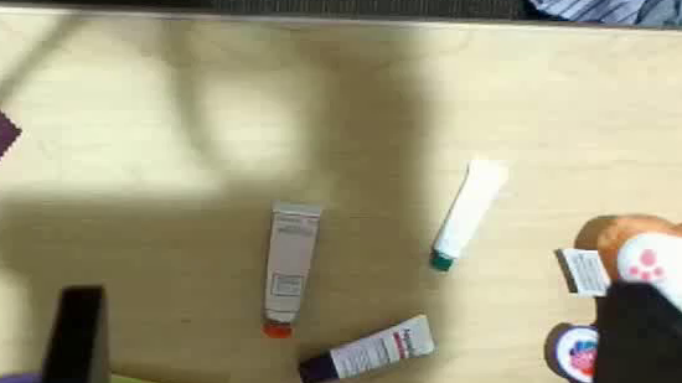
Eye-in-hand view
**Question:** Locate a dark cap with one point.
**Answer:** <319, 368>

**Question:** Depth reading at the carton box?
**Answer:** I don't see a carton box.

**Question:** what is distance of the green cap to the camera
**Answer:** The green cap sits about 22.0 in away.

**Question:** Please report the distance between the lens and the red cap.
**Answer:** About 21.8 in.

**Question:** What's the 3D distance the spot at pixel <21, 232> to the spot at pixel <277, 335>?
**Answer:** They're about 6.5 in apart.

